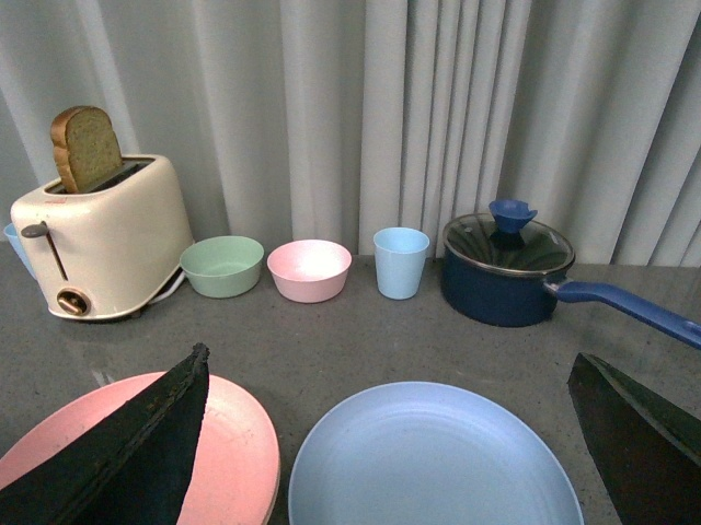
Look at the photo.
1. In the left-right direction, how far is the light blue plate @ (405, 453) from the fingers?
1.6 inches right.
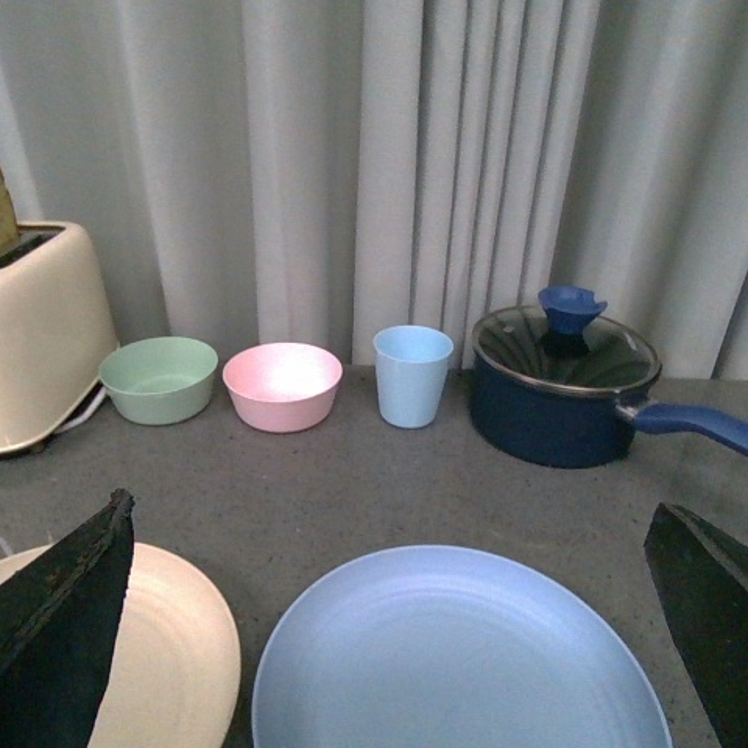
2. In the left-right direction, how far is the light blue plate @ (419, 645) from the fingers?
1.8 inches right.
